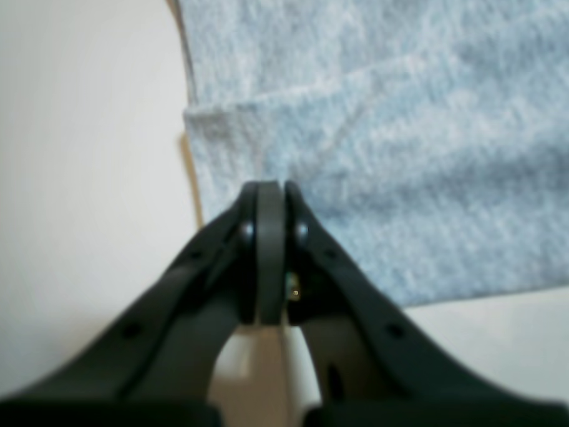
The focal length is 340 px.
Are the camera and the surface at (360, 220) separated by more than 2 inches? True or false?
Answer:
true
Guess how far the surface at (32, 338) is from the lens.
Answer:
19 centimetres
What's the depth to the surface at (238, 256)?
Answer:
9 centimetres
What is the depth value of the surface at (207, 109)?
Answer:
14 centimetres
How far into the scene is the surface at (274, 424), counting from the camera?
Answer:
13 centimetres
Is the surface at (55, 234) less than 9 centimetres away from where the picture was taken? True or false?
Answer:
false
